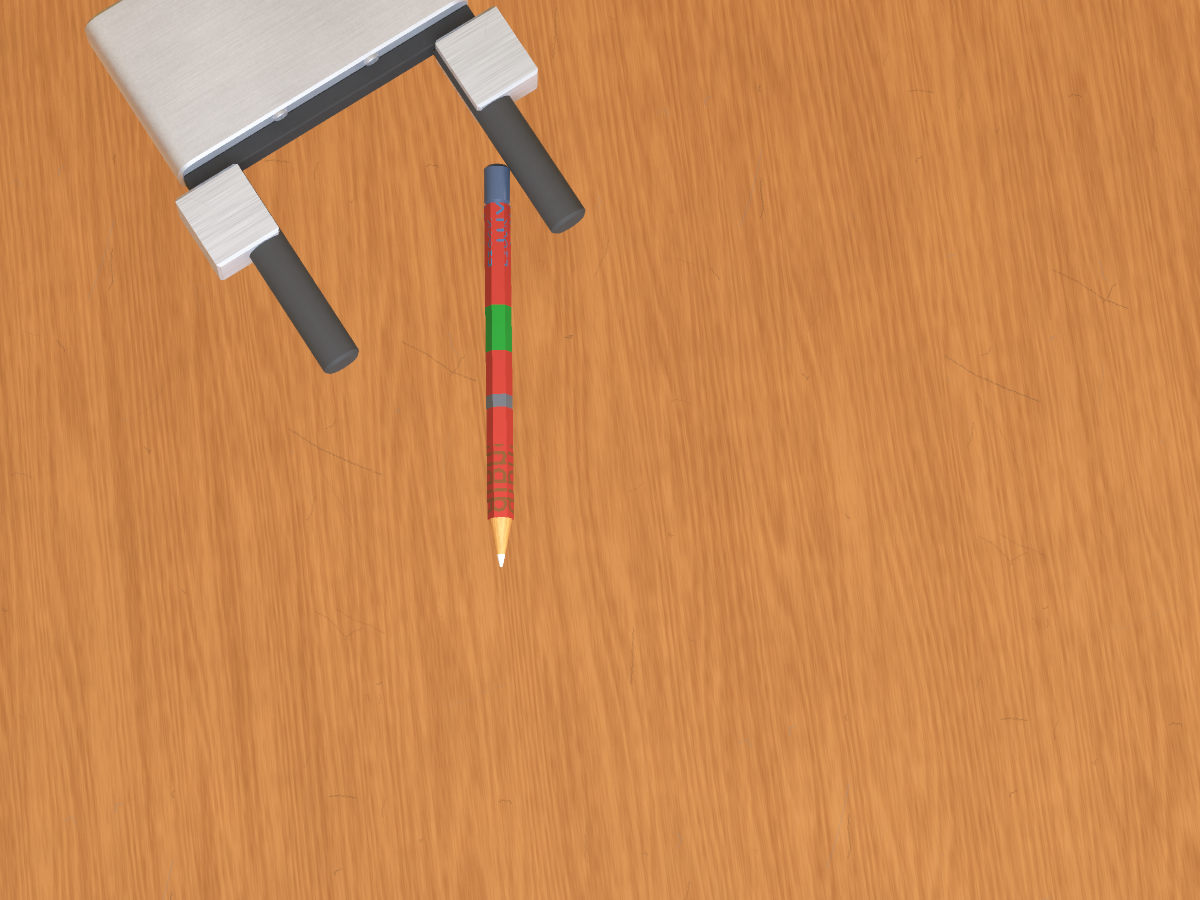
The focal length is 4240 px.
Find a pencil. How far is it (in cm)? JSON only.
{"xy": [498, 354], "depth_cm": 132.9}
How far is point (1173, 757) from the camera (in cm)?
230.7
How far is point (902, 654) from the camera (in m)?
2.321
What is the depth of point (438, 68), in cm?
241.4
